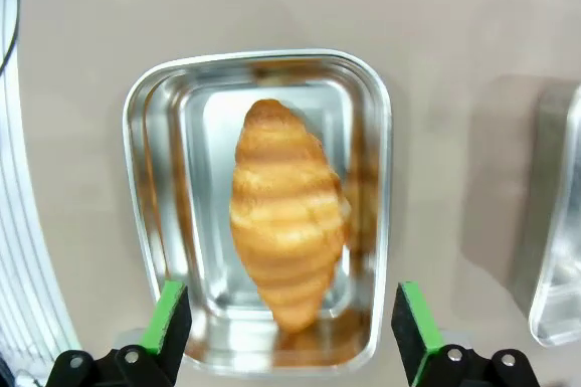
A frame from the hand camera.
Prompt: open gripper how much for the bread?
(a) 0.6 inches (b) 1.6 inches (c) 1.0 inches (d) 2.6 inches
Response: d

Prompt: The steel airtight container — depth?
(a) 7.8 inches (b) 5.0 inches
Response: a

